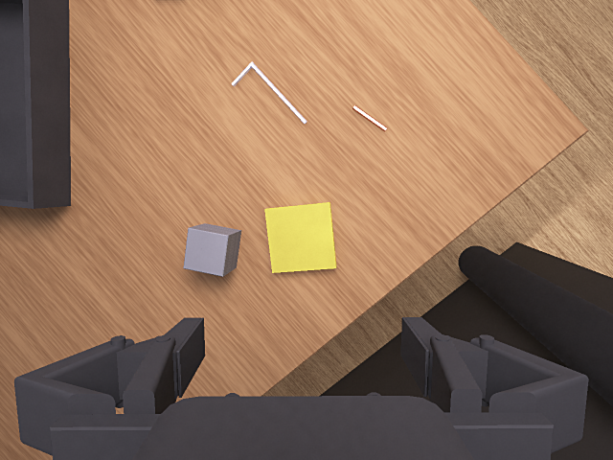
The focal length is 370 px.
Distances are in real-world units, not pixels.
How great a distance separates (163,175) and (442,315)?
0.784 m

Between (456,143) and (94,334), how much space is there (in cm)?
46.0

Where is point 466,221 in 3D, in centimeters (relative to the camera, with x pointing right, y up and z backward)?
(15.9, 0.8, -36.7)

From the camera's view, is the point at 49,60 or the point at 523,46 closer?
the point at 49,60

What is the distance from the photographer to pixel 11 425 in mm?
481

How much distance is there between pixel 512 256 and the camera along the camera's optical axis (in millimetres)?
923

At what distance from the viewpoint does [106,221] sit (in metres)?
0.425

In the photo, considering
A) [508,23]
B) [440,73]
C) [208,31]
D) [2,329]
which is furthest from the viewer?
[508,23]

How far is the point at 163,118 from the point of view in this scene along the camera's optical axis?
0.400 metres

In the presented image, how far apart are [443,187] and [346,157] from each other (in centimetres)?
10.1

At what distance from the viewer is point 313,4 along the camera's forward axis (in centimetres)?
36.4

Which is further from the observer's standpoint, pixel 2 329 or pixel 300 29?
pixel 2 329

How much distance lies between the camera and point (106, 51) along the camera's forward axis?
40.0 cm

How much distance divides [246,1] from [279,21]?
0.129ft

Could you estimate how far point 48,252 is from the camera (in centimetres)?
44.1

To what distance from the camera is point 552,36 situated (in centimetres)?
90.6

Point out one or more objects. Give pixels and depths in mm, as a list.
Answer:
- tile (301, 238): 384 mm
- hex key (271, 86): 375 mm
- cube (212, 249): 365 mm

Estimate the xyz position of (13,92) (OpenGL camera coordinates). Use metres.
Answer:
(-0.330, 0.155, -0.419)
